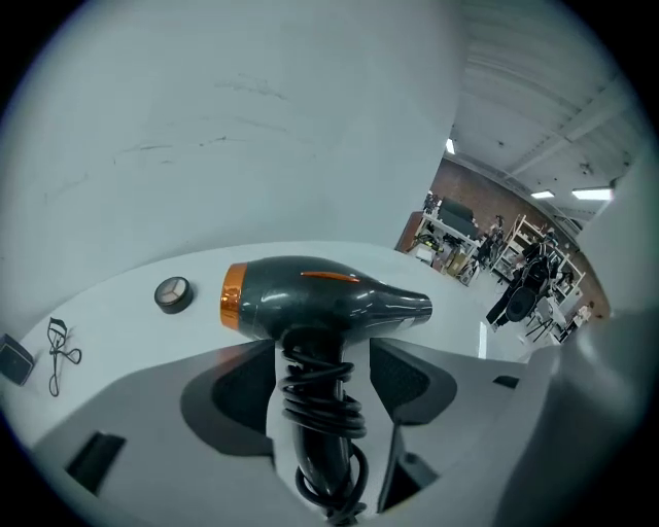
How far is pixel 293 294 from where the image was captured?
9.3 centimetres

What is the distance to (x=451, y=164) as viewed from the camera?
3.799 metres

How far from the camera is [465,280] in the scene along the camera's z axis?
235.8cm

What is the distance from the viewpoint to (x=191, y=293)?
6.15 inches

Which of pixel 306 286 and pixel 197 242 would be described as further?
pixel 197 242

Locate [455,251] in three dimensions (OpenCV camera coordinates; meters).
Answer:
(2.550, -0.236, 2.644)

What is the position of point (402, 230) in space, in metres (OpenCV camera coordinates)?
(0.566, -0.262, 1.140)

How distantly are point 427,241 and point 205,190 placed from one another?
3.220m

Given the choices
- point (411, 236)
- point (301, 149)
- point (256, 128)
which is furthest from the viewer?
point (411, 236)

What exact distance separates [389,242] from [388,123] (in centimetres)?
78.6

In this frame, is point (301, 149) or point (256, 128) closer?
point (256, 128)

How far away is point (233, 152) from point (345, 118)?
0.877ft

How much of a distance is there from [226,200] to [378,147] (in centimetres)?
46.8

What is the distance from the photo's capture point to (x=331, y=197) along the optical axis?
0.412 metres

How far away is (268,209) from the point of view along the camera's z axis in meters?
0.303

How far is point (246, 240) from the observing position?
30.5 cm

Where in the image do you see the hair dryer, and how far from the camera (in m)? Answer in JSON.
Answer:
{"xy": [318, 299], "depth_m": 0.094}

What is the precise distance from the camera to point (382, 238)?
904mm
